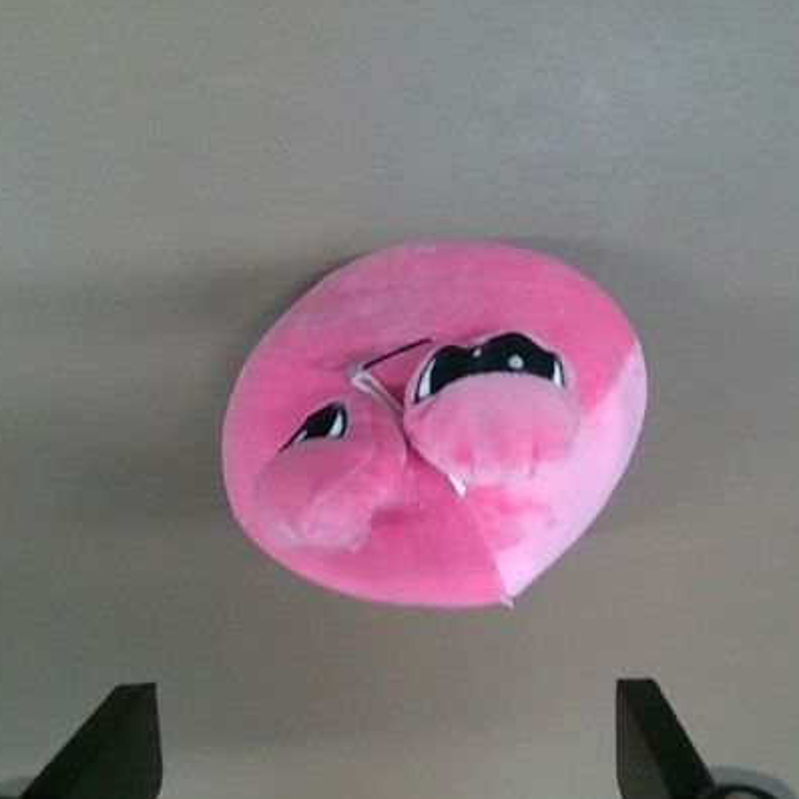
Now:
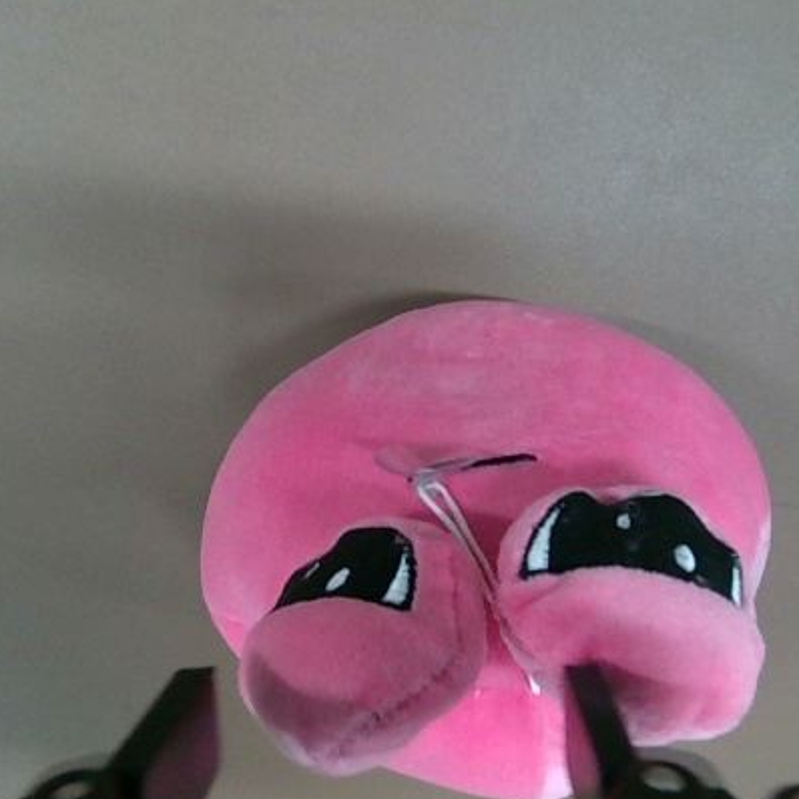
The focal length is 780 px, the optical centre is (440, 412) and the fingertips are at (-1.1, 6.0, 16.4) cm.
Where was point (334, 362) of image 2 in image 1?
[285, 320]
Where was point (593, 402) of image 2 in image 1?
[470, 294]
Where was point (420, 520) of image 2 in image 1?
[351, 393]
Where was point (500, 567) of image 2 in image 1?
[406, 404]
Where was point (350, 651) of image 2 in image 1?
[307, 465]
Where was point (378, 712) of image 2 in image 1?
[331, 494]
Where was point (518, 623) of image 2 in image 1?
[419, 432]
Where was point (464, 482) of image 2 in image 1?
[383, 368]
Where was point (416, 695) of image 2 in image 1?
[353, 480]
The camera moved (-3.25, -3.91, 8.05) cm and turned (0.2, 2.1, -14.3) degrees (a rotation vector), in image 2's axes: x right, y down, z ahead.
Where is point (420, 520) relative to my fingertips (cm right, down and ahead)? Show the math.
In image 1: (351, 393)
Lens distortion: small
Without the rotation = (351, 393) rotated by (-0.2, -2.1, 14.3) degrees = (329, 371)
Shift in y = 371 - 520 = -149 px
Pixels from centre = 371 - 412 = -41 px
Depth = (focal length * move down - pixels from centre * move ahead) / shift = (780 * (-3.91) - (-41) * 8.05) / (-149) = (-3049.8 - (-330.05)) / (-149) = -2719.75 / (-149) = 18.3 cm
Right of the camera = (x - centre x) * depth / focal length = (420 - 440) * 18.3 / 780 = -0.5 cm
Down from the camera = (y - centre y) * depth / focal length = (520 - 412) * 18.3 / 780 = 2.5 cm
From the fingertips = (right, down, depth) - fingertips = (-0.5, 2.5, 18.3) - (-1.1, 6.0, 16.4) = (0.6, -3.5, 1.9) cm
Would closing now pinch that exact spot? no
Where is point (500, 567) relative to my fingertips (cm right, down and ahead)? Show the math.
In image 1: (406, 404)
Lens distortion: small
Without the rotation = (406, 404) rotated by (-0.2, -2.1, 14.3) degrees = (380, 395)
Shift in y = 395 - 567 = -172 px
Pixels from centre = 395 - 412 = -17 px
Depth = (focal length * move down - pixels from centre * move ahead) / shift = (780 * (-3.91) - (-17) * 8.05) / (-172) = (-3049.8 - (-136.85)) / (-172) = -2912.95 / (-172) = 16.9 cm
Right of the camera = (x - centre x) * depth / focal length = (500 - 440) * 16.9 / 780 = 1.3 cm
Down from the camera = (y - centre y) * depth / focal length = (567 - 412) * 16.9 / 780 = 3.4 cm
From the fingertips = (right, down, depth) - fingertips = (1.3, 3.4, 16.9) - (-1.1, 6.0, 16.4) = (2.4, -2.6, 0.5) cm
Would closing now pinch that exact spot? no
